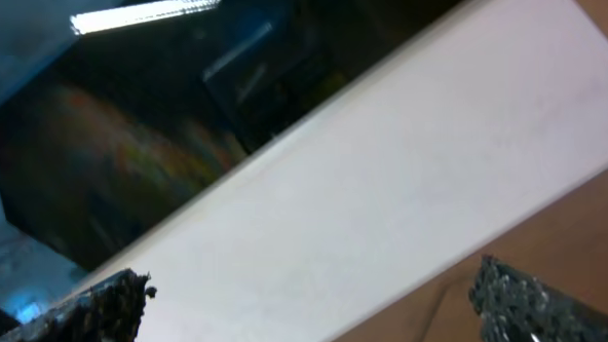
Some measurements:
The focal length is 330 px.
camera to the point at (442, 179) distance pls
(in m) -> 0.606 metres, roughly.
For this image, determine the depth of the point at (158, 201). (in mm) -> The camera is 768 millimetres from the point at (158, 201).
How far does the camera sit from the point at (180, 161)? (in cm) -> The camera is 76.1 centimetres from the point at (180, 161).
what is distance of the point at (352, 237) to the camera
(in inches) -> Close to 24.8 inches.
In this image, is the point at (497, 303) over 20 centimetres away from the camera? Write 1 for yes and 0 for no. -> 0
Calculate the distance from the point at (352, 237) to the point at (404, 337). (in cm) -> 18.5 centimetres
